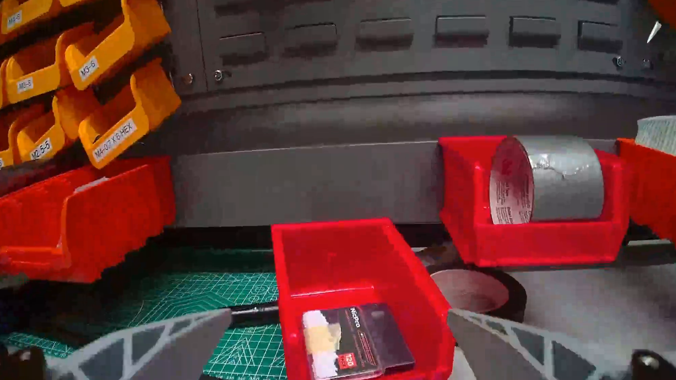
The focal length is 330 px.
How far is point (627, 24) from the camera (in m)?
0.266
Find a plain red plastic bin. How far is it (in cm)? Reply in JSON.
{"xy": [331, 264], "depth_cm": 29.9}
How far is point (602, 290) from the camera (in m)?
0.324
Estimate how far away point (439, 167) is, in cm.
31.3
